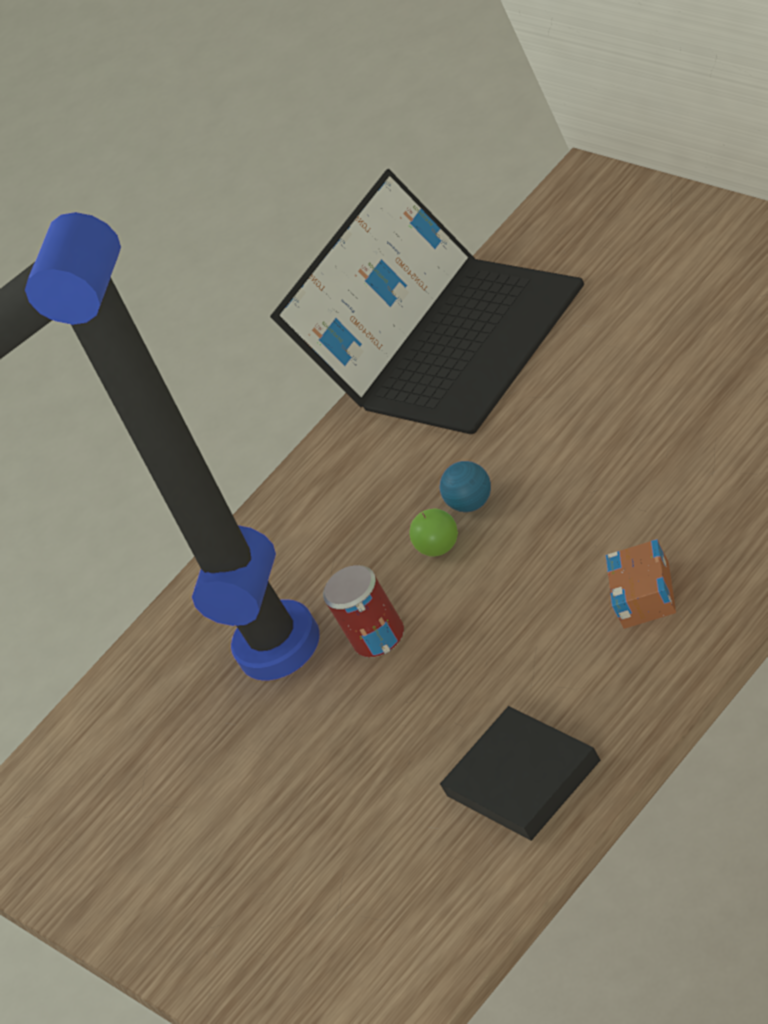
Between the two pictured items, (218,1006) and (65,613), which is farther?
(65,613)

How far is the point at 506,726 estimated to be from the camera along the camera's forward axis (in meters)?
3.691

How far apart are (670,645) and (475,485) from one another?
40.9 cm

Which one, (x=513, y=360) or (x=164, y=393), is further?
(x=513, y=360)

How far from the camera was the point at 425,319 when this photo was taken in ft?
14.175

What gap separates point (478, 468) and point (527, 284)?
410 mm

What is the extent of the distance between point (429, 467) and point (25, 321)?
77.2 centimetres

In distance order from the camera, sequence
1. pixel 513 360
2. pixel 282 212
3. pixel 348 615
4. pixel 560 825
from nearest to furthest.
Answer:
pixel 560 825 < pixel 348 615 < pixel 513 360 < pixel 282 212

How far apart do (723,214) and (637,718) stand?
0.919 meters

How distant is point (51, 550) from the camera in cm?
570.6

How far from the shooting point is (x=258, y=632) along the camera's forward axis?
3.917 meters

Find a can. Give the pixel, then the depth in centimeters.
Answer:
(363,611), 384.2 centimeters

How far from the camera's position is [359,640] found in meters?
3.880

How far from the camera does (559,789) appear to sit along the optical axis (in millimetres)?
3591

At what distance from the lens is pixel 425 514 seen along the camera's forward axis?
3.967m

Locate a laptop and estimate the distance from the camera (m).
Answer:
[419,314], 4.316 m

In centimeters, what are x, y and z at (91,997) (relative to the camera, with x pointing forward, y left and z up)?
(487.8, 48.3, -80.2)

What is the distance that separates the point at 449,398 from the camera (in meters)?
4.184

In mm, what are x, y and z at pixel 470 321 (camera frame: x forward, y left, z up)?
(4280, -125, 276)
